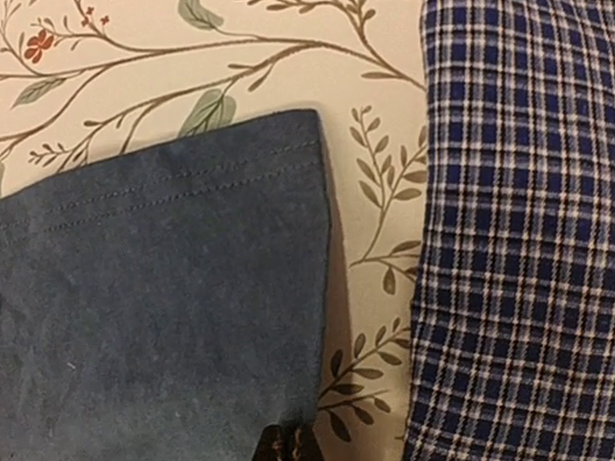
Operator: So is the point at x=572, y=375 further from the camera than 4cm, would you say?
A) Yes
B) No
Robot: A
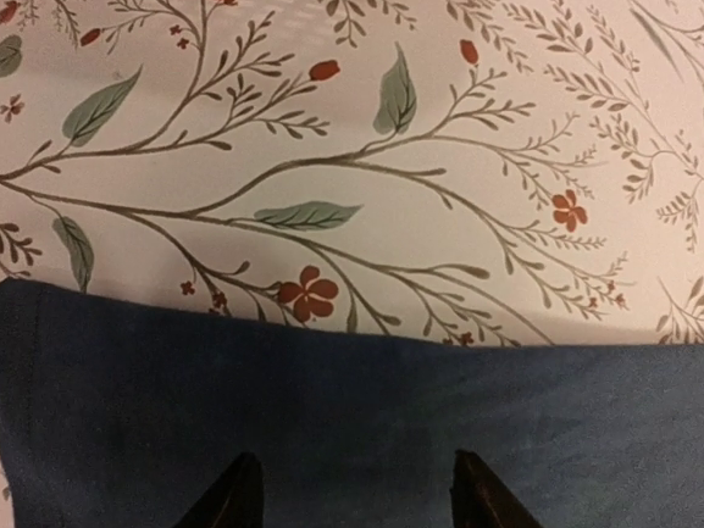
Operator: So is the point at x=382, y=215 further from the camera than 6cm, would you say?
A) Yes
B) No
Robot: A
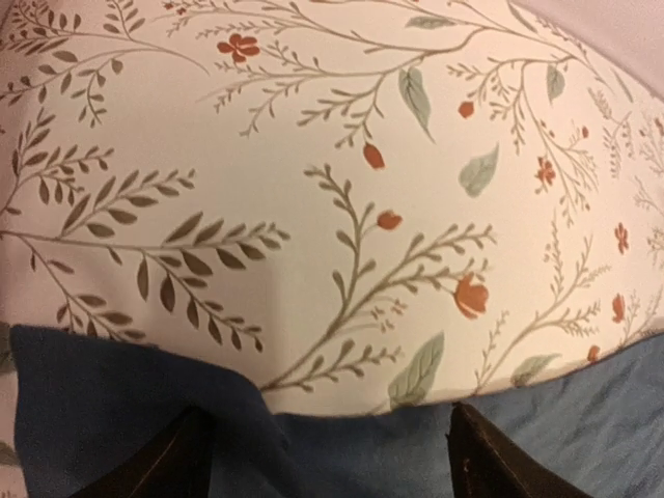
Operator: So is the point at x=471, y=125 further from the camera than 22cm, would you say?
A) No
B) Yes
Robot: A
